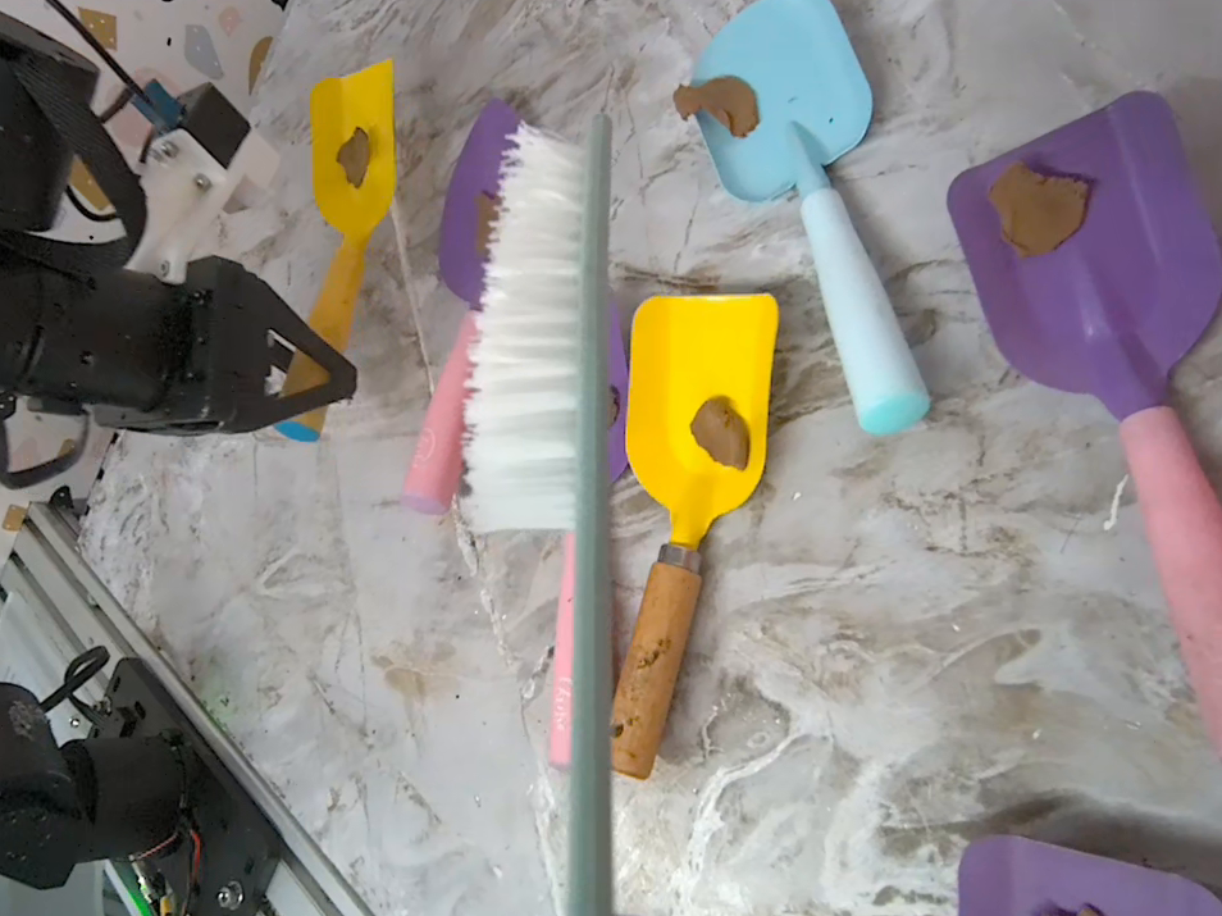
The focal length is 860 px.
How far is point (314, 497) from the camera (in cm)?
51.5
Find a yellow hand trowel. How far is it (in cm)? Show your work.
Location: (705, 341)
Edges: (668, 715), (708, 296)
Apparent span = √((708 - 668)² + (715 - 296)²) = 421 px
Actual span ≈ 16.3 cm
Distance = focal length · actual span / apparent span = 860 · 16.3 / 421 = 33.3 cm
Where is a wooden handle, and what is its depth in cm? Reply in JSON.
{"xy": [653, 661], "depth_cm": 34.3}
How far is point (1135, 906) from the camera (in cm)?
25.1
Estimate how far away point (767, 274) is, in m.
0.377
